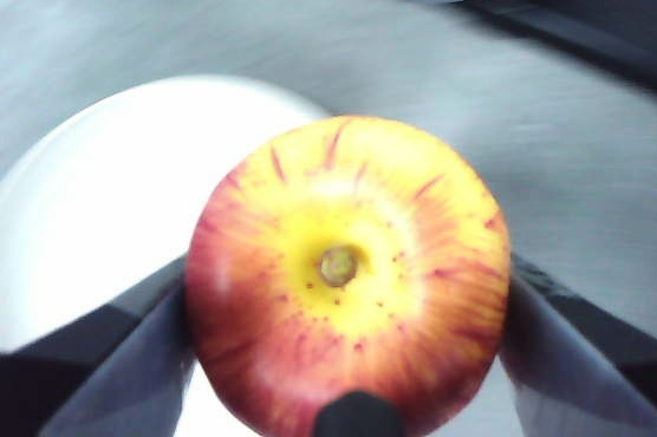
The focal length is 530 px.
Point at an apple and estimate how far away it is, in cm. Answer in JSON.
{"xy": [346, 265], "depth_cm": 9.8}
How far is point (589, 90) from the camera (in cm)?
27.2
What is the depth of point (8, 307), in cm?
26.9
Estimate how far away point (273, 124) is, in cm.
26.2
